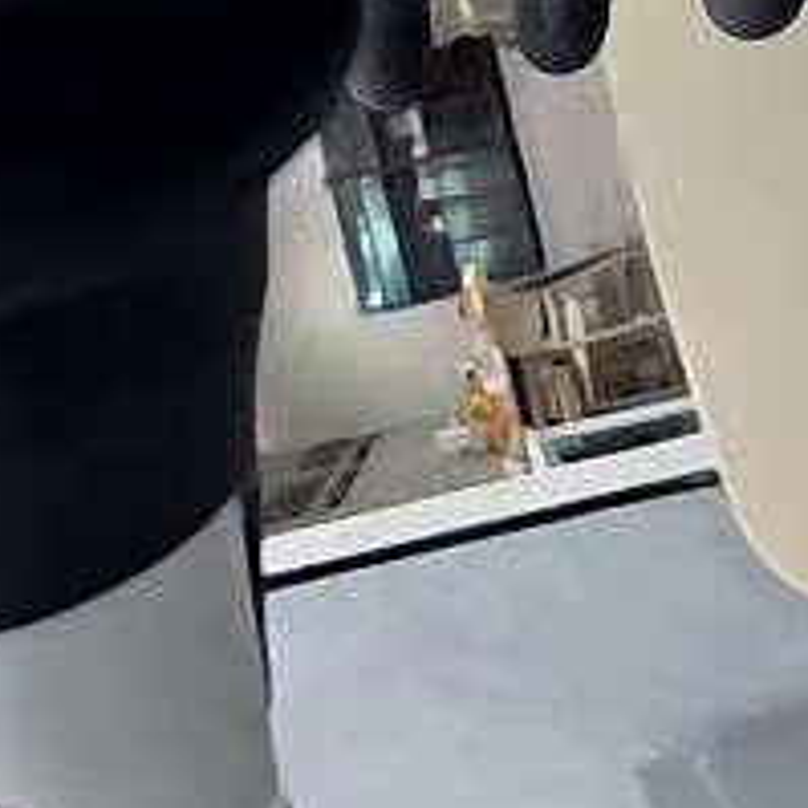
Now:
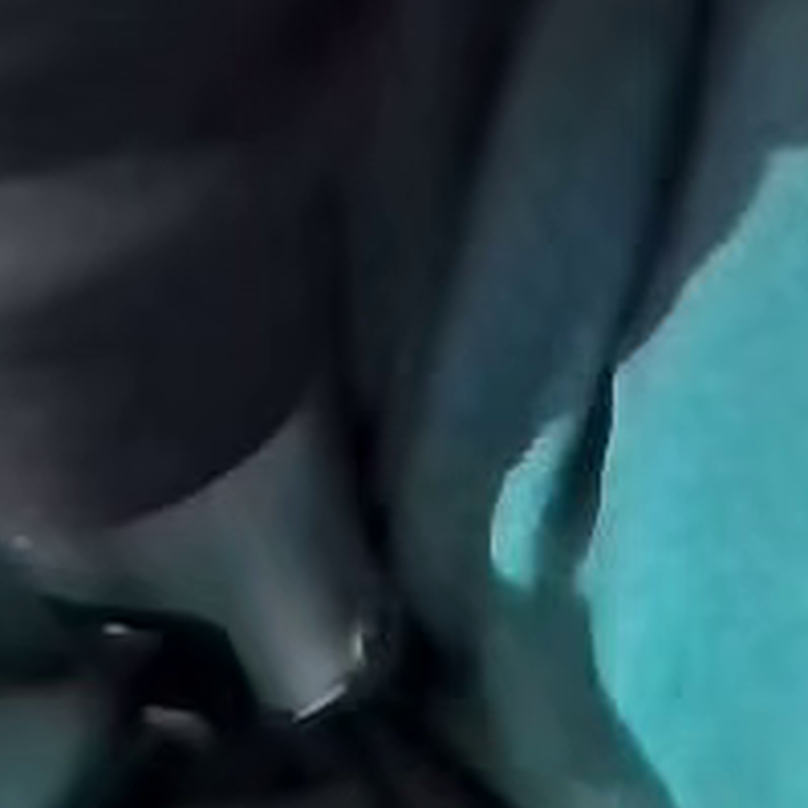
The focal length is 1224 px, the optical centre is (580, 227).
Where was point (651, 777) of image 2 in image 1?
out of view
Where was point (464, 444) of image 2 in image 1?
out of view
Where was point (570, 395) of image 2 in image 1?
out of view
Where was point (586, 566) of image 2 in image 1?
out of view
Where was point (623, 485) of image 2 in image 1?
out of view
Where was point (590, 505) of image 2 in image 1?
out of view
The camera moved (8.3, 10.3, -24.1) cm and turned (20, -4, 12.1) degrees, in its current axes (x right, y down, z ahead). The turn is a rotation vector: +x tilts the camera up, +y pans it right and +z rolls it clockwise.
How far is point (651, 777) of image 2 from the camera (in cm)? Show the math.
In image 1: out of view, so can't triangulate
Depth ≈ 6.7 cm
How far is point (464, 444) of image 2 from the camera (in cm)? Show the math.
In image 1: out of view, so can't triangulate
Depth ≈ 6.7 cm
